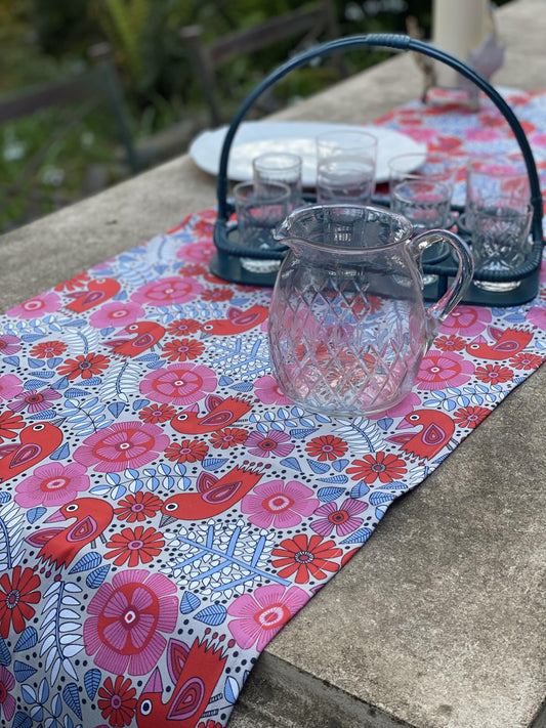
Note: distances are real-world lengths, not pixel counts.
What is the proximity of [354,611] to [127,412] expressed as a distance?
347 mm

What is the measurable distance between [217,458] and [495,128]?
119 cm

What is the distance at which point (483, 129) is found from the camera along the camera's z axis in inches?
67.6

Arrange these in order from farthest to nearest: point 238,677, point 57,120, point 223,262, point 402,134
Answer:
point 57,120 > point 402,134 > point 223,262 > point 238,677

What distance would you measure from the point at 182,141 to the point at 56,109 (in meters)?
1.31

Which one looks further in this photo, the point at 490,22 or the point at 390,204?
the point at 490,22

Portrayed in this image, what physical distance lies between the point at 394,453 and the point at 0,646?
1.29 feet

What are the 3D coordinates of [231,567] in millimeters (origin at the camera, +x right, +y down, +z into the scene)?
(-34, 165, 679)

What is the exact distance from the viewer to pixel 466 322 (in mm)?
1030

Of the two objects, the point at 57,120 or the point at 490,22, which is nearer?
the point at 490,22

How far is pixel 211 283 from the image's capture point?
1.16m

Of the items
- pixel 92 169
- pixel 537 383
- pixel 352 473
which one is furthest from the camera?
pixel 92 169

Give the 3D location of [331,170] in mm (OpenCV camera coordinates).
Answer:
(88, -293, 1270)

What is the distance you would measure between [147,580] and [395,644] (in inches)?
8.0

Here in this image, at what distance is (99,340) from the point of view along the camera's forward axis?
1029 mm

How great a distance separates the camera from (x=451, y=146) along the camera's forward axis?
1.64 m

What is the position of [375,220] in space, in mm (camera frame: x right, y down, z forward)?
(107, -149, 874)

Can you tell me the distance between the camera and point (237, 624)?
0.64 metres

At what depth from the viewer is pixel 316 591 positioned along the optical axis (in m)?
0.66

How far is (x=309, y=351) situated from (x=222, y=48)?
163 centimetres

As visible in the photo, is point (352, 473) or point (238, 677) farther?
point (352, 473)

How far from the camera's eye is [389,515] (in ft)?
2.45

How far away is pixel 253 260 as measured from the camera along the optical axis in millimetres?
1162
